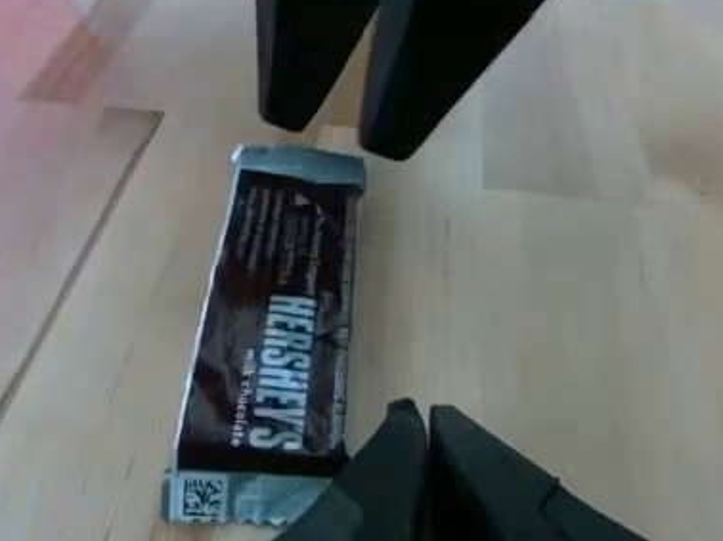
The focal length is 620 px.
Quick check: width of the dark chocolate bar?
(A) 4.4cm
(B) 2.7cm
(B)
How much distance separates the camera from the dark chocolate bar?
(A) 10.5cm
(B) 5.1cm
(A)
